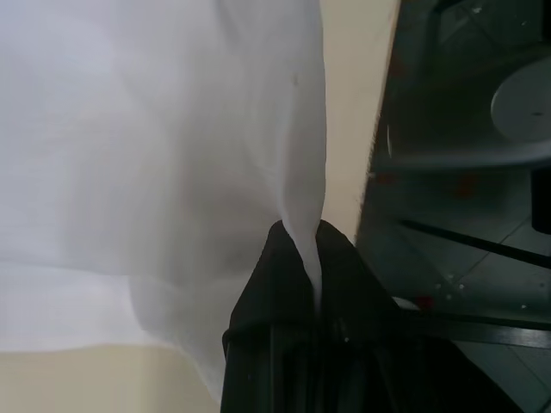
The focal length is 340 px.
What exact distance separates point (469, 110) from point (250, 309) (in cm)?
27.7

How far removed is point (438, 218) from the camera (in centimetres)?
87.9

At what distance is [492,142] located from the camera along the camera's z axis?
25.3 cm

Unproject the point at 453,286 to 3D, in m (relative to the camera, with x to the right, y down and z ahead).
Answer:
(0.477, 0.211, 0.900)

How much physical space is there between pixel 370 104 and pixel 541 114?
160 mm

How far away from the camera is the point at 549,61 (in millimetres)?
223

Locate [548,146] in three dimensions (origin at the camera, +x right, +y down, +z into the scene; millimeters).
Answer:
(188, -42, 230)

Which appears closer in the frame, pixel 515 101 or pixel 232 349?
pixel 232 349

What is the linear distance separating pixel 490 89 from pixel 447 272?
2.479 feet

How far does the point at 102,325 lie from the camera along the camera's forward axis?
151 mm

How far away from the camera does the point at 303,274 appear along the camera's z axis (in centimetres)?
6.4

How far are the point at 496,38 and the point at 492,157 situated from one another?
2.549ft

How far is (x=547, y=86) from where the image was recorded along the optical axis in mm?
223

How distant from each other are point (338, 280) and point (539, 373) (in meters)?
1.182

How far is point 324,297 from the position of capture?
0.061 m

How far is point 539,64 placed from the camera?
22.7 cm

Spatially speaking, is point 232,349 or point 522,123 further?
point 522,123

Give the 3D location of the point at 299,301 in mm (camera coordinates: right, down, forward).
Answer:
(4, 17, 60)

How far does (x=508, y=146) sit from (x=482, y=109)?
35mm

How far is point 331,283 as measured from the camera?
0.204 ft
